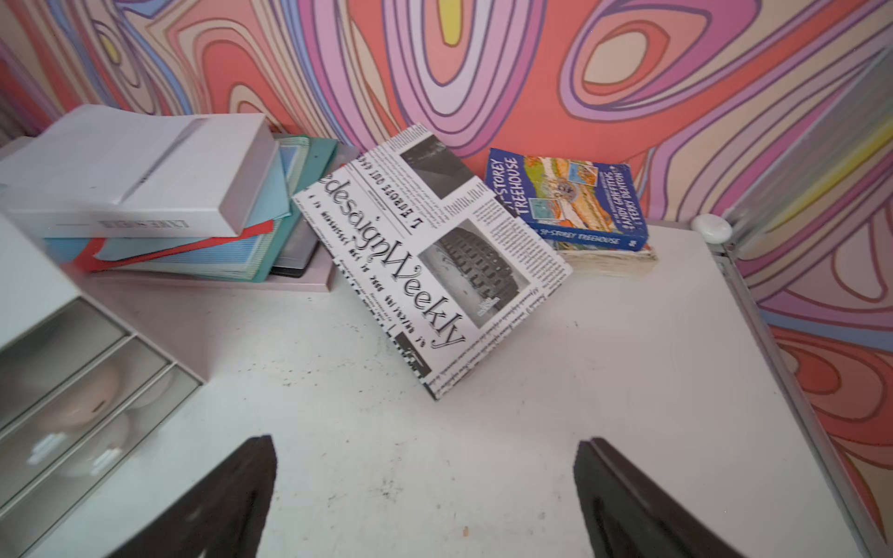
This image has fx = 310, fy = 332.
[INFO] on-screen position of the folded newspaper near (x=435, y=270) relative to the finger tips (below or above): above
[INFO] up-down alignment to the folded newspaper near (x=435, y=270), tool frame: 5 cm down
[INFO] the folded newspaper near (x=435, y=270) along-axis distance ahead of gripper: 23 cm
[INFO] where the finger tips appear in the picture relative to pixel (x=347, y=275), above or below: below
